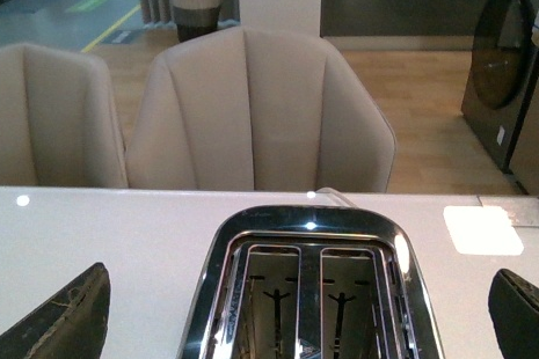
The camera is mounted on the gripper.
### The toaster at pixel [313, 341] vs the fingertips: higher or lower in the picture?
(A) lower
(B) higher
A

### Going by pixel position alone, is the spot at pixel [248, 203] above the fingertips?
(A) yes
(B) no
A

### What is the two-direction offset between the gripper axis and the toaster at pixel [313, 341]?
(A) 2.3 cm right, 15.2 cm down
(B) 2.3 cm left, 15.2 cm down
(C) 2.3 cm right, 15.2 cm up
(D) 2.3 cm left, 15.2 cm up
A

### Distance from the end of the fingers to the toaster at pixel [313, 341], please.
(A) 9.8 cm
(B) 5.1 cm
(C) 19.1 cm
C

